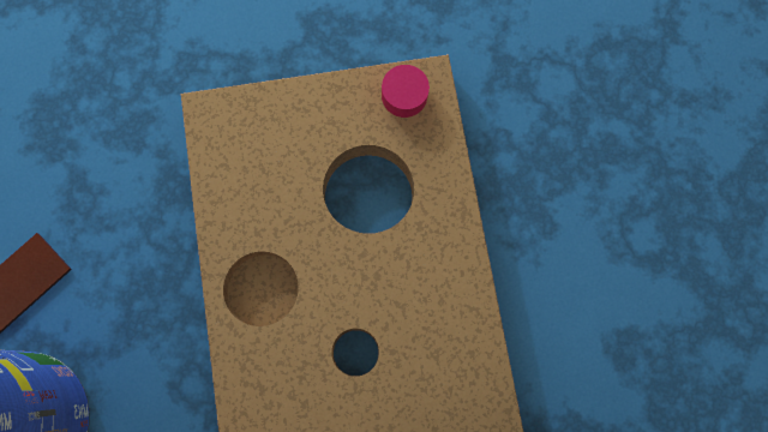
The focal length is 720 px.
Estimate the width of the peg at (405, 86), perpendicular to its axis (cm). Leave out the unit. 2.6
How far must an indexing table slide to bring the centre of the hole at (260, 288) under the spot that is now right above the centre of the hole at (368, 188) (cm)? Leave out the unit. 8.0
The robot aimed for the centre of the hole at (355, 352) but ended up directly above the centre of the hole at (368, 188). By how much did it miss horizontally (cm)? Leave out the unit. 9.0
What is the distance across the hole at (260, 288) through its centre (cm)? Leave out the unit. 4.0
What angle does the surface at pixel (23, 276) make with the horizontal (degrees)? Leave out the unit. 0
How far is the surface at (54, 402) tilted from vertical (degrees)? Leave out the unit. 0
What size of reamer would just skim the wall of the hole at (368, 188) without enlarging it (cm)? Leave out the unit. 5.1
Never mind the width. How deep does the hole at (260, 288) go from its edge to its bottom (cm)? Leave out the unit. 1.3
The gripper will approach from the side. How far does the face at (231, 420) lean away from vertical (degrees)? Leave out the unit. 90
